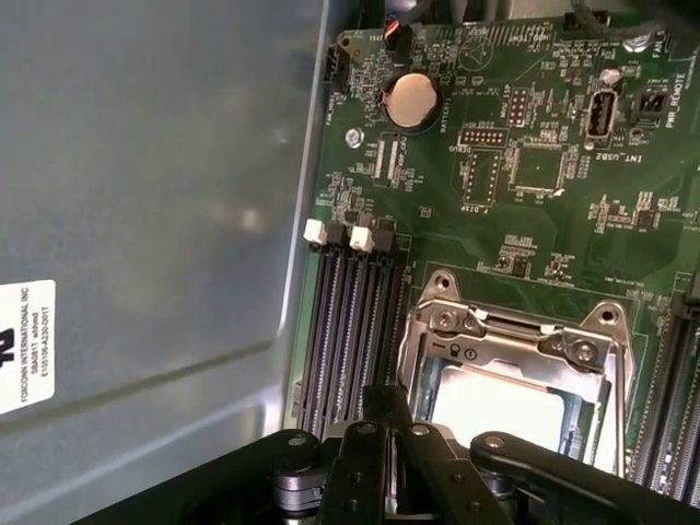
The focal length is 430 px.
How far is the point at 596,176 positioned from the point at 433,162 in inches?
2.17

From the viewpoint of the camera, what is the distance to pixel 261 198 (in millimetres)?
164

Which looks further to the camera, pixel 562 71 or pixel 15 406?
pixel 562 71

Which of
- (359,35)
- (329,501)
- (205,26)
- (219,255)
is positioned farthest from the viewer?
(359,35)

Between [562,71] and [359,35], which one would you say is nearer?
[562,71]

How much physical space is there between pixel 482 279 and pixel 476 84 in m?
0.071

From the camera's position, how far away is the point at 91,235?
107 mm

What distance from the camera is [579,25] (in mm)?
139

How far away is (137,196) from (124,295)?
0.028 metres

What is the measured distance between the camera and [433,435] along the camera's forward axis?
112 mm

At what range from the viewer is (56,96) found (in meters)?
0.094

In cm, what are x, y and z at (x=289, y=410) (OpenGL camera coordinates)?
(-2.8, -6.5, -19.6)

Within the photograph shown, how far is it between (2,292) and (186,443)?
8.8cm

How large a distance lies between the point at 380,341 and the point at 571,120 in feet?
0.343

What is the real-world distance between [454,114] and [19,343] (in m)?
0.149

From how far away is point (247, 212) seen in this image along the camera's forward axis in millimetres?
158

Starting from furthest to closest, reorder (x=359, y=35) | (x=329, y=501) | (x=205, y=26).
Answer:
(x=359, y=35) > (x=205, y=26) > (x=329, y=501)

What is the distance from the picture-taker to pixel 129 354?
0.123 m

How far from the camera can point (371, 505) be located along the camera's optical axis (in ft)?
0.255

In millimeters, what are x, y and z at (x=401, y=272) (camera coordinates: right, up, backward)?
(20, -2, -169)

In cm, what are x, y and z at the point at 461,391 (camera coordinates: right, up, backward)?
(4.0, -4.4, -15.5)

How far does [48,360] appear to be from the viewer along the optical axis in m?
0.103

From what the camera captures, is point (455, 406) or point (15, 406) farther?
point (455, 406)
